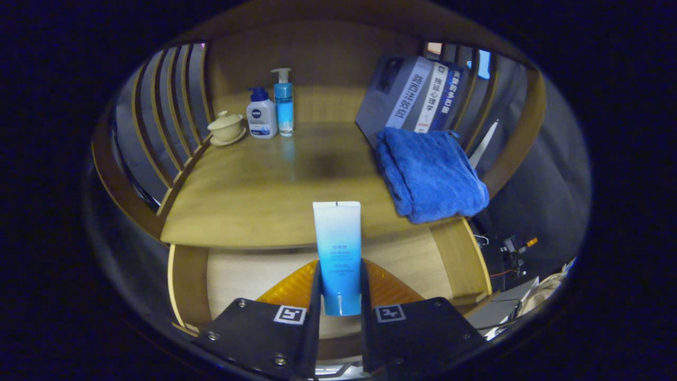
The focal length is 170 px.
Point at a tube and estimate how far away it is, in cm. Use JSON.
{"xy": [337, 254], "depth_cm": 12.9}
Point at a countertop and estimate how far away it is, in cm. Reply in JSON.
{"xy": [275, 180], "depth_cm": 26.0}
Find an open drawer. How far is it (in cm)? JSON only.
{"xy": [238, 270], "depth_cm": 25.8}
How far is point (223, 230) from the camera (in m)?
0.187
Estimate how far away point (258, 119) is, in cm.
29.7
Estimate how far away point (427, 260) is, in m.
0.303
